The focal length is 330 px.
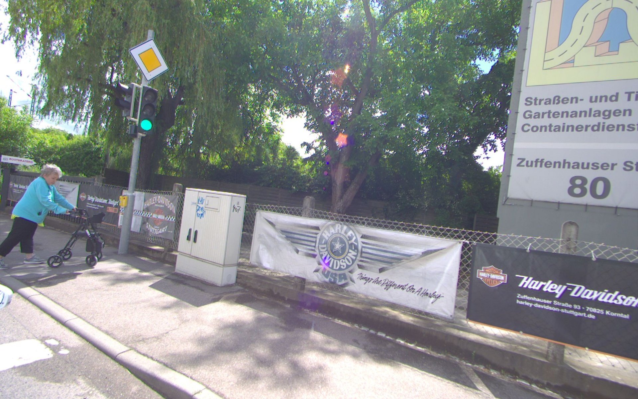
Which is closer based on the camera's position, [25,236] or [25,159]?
[25,236]

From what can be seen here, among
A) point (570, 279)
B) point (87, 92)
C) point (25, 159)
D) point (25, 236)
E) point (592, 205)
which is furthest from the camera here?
point (25, 159)

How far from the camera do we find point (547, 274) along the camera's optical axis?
3103 millimetres

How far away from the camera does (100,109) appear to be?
46.2ft

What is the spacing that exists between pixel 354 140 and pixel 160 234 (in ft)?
34.2

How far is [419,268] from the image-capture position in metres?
3.75

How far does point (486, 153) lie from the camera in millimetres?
14618

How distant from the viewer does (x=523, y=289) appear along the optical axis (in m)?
3.17

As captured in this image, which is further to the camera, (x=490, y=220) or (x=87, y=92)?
(x=87, y=92)

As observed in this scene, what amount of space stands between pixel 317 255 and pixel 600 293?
2939 millimetres

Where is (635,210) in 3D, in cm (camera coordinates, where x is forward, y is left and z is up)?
(669, -643, -3)

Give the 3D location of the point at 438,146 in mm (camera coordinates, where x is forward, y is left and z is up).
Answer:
(11366, -4076, 2073)

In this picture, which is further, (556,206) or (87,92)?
(87,92)

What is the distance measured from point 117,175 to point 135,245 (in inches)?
523

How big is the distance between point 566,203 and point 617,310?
5393 millimetres

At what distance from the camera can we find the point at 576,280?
2969 millimetres

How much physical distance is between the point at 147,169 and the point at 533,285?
18.3 m

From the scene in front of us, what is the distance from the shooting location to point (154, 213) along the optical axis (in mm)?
6503

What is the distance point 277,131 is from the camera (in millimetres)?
20979

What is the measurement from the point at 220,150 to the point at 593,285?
50.0 ft

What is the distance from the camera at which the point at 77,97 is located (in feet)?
46.2

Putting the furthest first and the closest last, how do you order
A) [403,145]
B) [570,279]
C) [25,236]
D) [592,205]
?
1. [403,145]
2. [592,205]
3. [25,236]
4. [570,279]

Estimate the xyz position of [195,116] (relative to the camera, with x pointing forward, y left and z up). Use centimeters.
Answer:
(1664, 634, 447)
